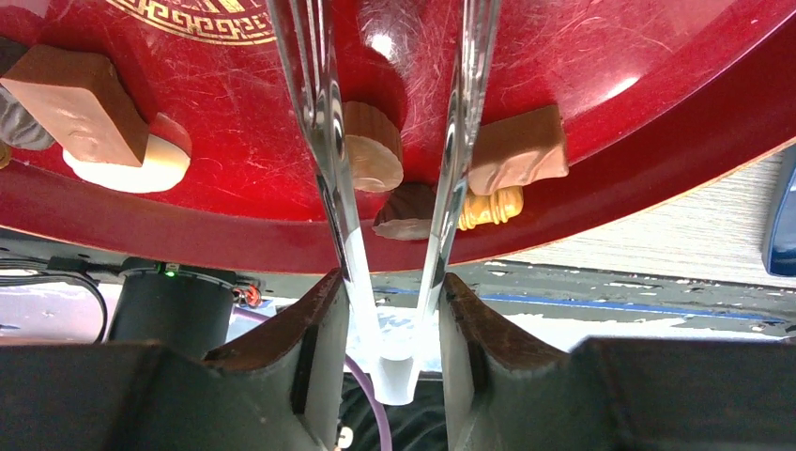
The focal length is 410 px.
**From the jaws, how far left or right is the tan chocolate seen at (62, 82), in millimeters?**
It comes to 82mm left.

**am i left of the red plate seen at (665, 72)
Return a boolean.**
True

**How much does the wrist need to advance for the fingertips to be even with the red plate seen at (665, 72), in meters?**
About 0.024m.

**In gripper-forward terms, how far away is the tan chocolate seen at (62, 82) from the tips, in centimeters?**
Close to 1.1cm.

